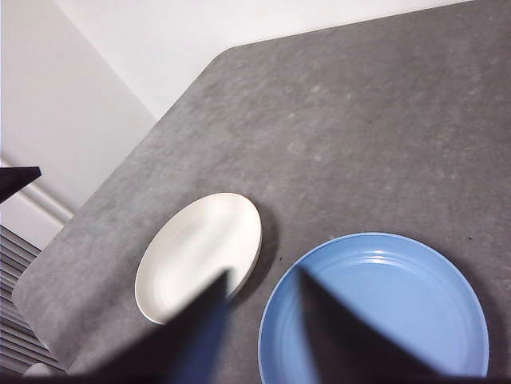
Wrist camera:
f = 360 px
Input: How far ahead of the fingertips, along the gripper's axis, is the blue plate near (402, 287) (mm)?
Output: 182mm
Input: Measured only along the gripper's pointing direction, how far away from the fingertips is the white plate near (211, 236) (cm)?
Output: 35.4cm
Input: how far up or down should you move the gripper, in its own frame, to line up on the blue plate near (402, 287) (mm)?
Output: Down by 138mm
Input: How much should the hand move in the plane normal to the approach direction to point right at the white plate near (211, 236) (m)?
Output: Left by 0.072m, then down by 0.176m
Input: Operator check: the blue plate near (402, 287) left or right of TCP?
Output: Right
